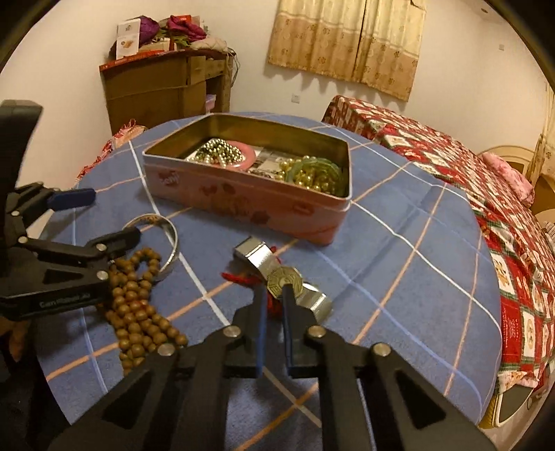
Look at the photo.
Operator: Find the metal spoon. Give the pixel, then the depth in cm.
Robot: not in frame
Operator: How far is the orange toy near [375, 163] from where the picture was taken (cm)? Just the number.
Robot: not in the image
